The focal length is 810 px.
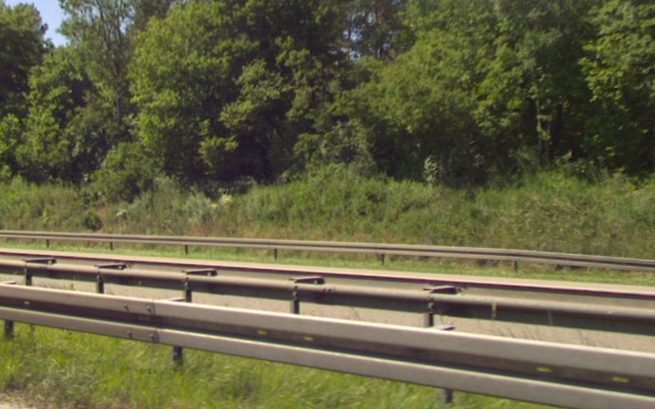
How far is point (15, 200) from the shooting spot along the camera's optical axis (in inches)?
1676

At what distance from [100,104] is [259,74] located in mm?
10892

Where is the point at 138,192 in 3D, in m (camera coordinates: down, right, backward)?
(-0.57, -9.23, -38.79)

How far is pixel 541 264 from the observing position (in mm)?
23700

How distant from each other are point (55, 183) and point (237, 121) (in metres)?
13.8

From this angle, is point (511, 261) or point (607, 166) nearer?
point (511, 261)

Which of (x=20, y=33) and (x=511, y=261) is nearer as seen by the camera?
(x=511, y=261)

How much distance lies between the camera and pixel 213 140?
36.4 meters

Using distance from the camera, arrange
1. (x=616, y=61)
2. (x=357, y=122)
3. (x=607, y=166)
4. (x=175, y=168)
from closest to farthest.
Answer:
(x=616, y=61), (x=607, y=166), (x=357, y=122), (x=175, y=168)

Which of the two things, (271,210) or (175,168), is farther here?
(175,168)

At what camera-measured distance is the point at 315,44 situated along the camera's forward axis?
126 feet

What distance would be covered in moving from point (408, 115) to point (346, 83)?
10835 millimetres

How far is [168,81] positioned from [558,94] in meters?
17.1

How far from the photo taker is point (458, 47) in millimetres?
33227

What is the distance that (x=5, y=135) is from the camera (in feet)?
150

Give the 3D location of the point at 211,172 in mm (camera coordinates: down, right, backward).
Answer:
(-1534, -5814, -40153)

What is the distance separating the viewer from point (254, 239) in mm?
32707

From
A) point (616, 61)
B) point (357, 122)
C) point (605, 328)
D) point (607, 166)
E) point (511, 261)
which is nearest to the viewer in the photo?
point (605, 328)

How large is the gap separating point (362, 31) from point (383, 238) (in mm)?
28123

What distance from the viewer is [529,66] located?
35265 mm

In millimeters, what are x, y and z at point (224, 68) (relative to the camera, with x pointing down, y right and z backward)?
(-6090, -4711, -36900)

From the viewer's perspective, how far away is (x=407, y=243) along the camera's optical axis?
2890 cm

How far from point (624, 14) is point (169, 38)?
1921 centimetres
